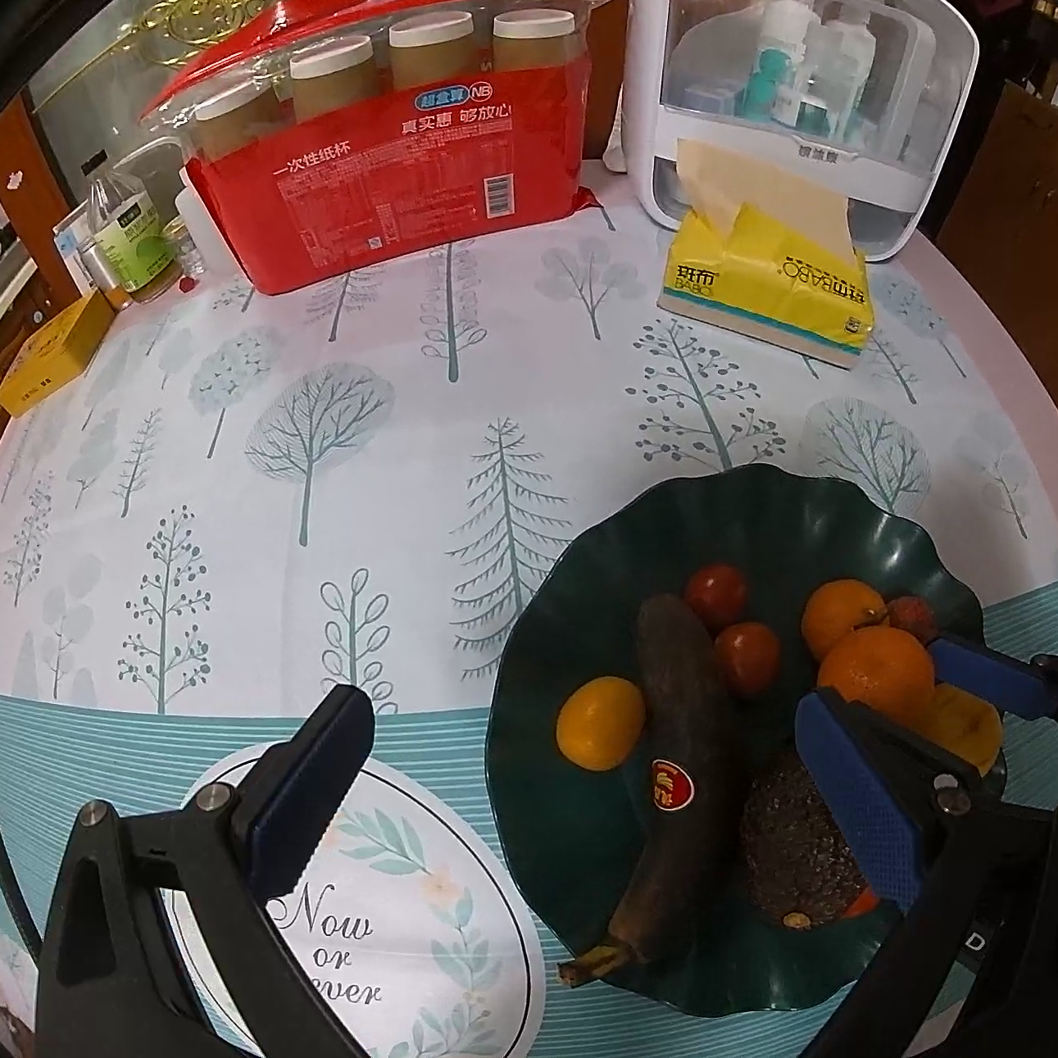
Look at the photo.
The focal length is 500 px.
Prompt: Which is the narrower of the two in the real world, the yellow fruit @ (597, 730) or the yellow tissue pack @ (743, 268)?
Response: the yellow fruit

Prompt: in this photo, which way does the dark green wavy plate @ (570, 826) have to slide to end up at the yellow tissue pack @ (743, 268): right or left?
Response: right

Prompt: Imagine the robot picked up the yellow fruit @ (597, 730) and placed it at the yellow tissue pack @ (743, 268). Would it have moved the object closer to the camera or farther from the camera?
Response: farther

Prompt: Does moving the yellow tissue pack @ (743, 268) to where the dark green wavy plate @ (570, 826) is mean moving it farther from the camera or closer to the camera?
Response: closer

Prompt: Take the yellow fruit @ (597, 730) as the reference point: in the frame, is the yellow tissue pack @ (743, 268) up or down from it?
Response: up

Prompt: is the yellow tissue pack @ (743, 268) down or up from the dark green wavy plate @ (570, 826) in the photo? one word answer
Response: up

